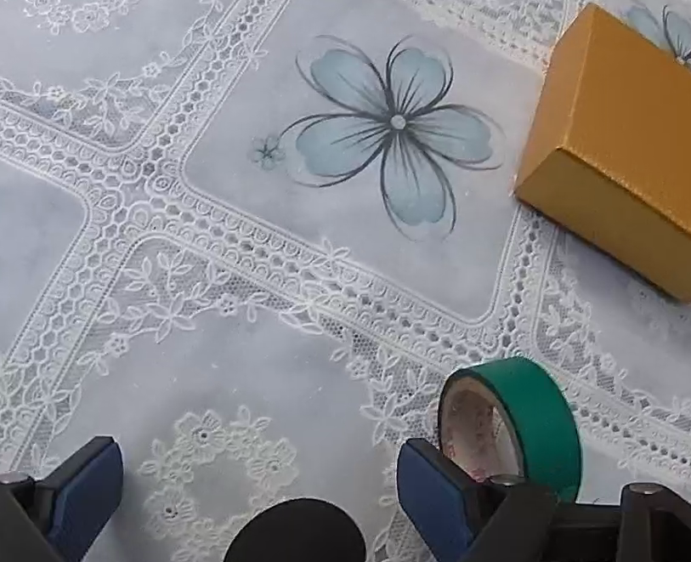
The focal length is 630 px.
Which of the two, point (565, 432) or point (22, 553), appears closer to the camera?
point (22, 553)

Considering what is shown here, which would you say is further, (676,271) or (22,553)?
(676,271)

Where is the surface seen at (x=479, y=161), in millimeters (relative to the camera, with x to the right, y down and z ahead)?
(49, -43, 222)

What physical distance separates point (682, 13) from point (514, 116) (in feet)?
0.555

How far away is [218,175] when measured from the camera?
19.2cm

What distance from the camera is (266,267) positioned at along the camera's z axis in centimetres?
18.8

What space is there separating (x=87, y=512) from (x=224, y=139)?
12.3cm

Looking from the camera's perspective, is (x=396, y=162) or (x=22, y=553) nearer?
(x=22, y=553)

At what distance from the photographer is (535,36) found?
25.4 centimetres

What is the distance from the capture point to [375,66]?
0.223 m

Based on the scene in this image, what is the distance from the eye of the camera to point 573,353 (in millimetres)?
206

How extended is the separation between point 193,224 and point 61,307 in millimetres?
46

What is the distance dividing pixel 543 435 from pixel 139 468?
105 millimetres

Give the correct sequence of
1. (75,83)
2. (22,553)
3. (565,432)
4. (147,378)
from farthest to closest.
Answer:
(75,83) > (147,378) > (565,432) > (22,553)

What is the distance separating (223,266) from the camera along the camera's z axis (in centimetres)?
18.4

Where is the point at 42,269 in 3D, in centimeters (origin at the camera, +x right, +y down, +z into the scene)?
(-8.7, -0.4, 16.9)

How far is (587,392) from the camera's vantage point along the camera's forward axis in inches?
8.06

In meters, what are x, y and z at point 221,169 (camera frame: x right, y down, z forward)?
(-0.038, -0.035, 0.193)

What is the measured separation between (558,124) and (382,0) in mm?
88

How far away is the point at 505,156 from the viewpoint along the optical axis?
0.226 metres

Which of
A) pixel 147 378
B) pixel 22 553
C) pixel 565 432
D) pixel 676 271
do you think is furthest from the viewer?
pixel 676 271

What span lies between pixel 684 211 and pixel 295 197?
0.133m

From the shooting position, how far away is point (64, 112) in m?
0.184
